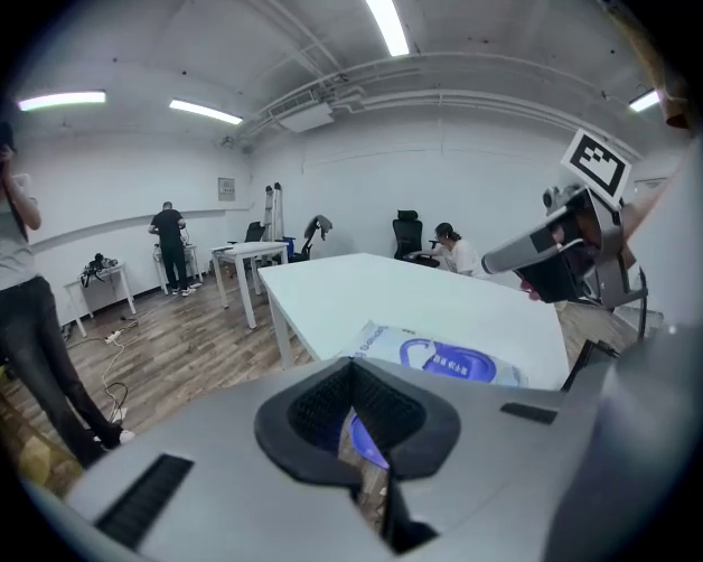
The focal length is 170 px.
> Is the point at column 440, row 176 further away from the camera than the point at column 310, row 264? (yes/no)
yes
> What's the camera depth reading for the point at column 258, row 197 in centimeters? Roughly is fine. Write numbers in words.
three hundred sixty-three centimetres
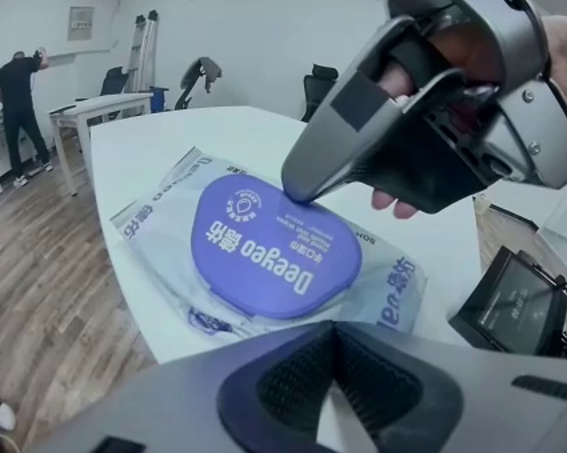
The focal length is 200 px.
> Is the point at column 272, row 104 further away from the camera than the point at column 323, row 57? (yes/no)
yes
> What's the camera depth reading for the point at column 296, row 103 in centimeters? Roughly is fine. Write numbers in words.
two hundred forty-two centimetres
